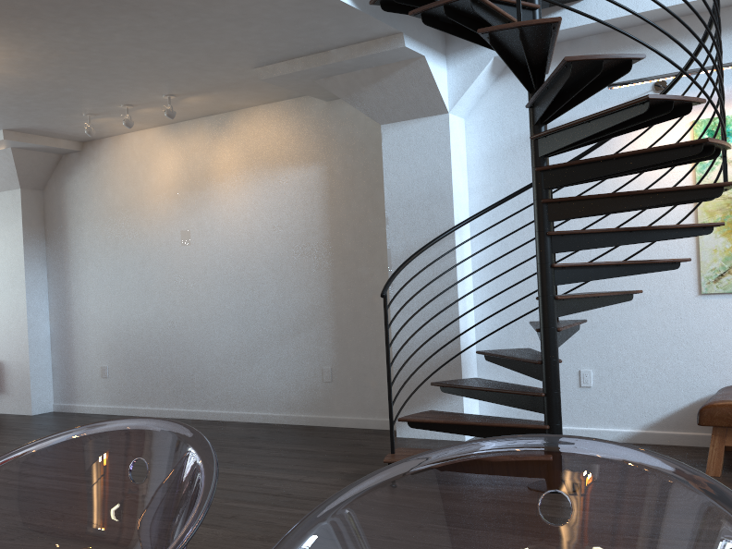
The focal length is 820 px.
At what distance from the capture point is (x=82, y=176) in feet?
29.3

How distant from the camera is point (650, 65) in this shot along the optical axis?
5.97 meters

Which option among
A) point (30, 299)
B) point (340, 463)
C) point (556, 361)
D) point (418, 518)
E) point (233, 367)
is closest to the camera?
point (418, 518)

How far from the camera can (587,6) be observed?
5.88 meters

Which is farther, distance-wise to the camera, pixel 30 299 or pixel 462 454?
pixel 30 299

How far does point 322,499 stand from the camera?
4.73 meters

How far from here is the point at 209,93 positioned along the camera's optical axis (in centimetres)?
714

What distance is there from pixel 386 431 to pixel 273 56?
10.5 ft

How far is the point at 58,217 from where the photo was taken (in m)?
9.13

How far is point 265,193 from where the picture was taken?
25.2 ft

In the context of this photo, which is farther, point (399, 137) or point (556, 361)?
point (399, 137)

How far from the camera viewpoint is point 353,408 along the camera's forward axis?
7211 millimetres

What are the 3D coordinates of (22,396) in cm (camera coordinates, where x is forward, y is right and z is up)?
(902, -387, -137)

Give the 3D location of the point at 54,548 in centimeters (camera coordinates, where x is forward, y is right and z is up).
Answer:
(122, -48, -42)

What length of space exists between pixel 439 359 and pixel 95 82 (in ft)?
11.6

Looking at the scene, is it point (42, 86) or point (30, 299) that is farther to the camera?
point (30, 299)

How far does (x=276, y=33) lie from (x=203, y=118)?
2607mm

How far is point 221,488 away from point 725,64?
4.24m

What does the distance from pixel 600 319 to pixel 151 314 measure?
180 inches

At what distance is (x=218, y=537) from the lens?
4047 millimetres

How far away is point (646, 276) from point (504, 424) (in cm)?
183

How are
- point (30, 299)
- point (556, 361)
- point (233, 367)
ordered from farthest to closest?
point (30, 299) → point (233, 367) → point (556, 361)

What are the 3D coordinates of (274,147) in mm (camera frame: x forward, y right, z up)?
(7620, -857, 1181)
